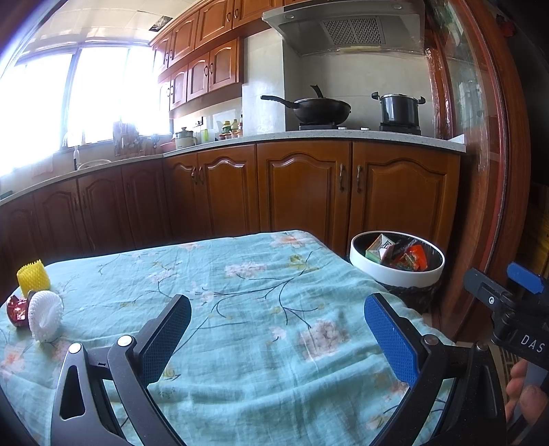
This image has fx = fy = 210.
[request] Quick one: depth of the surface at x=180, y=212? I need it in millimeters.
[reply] 1417 mm
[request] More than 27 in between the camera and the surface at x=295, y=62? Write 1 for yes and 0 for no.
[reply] 1
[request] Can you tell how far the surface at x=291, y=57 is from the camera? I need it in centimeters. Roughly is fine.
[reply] 103 cm
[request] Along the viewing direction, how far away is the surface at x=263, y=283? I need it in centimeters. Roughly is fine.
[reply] 33 cm
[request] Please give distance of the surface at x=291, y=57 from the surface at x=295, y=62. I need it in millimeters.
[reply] 58 mm
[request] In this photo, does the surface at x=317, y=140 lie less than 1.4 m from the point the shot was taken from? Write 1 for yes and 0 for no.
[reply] 1
